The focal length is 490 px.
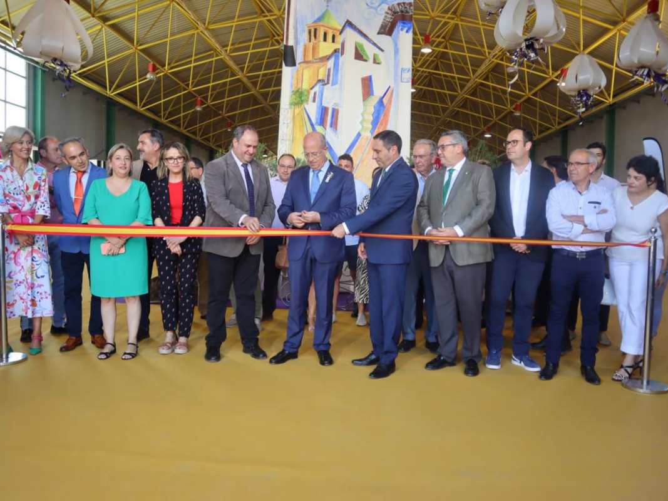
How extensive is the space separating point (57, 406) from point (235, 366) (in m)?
1.08

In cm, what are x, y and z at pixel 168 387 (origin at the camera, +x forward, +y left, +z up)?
(295, 99, -82)

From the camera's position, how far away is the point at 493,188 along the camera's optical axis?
10.9 feet

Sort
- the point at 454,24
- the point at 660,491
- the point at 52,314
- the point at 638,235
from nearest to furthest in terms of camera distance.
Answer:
the point at 660,491, the point at 638,235, the point at 52,314, the point at 454,24

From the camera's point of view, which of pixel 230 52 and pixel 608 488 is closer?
pixel 608 488

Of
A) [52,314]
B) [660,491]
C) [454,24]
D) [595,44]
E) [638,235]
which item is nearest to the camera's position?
[660,491]

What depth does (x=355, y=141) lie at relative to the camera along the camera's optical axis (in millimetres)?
6752

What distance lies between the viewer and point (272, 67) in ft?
60.3

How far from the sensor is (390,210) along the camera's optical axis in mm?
3281

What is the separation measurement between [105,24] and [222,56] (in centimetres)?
382

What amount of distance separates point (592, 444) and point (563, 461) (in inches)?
10.2

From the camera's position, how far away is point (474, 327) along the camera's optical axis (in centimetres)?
338

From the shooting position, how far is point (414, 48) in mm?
16144

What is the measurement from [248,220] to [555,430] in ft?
7.20

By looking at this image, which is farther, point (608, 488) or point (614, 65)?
point (614, 65)

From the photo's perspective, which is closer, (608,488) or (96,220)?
(608,488)

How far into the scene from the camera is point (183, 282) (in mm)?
3786

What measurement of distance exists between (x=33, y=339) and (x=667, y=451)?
4.02m

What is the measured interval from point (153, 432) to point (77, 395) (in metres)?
0.76

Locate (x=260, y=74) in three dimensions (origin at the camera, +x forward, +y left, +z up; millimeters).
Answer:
(18179, 2715, 6496)

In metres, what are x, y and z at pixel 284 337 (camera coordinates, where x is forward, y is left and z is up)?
(4.35, 0.44, -0.77)

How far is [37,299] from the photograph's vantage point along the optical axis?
3.65 meters

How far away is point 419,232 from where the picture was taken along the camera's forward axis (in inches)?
160
